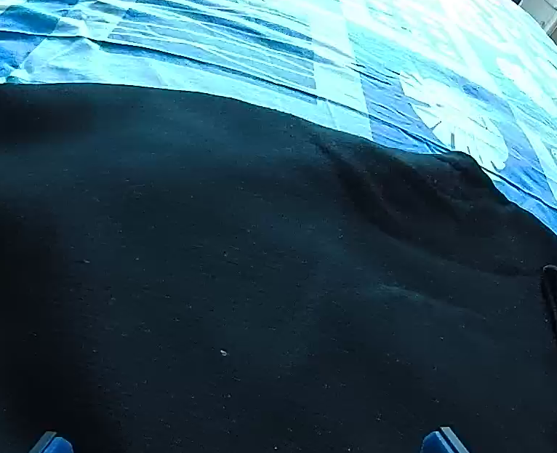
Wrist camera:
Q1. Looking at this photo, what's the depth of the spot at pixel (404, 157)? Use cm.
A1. About 24.0 centimetres.

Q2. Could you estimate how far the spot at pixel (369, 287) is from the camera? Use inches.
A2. About 6.9 inches.

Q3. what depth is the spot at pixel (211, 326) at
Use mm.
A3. About 136 millimetres.

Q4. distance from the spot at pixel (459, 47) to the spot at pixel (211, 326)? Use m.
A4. About 0.580 metres.

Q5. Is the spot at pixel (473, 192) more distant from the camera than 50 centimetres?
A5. No.

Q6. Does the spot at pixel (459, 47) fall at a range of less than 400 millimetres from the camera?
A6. No.

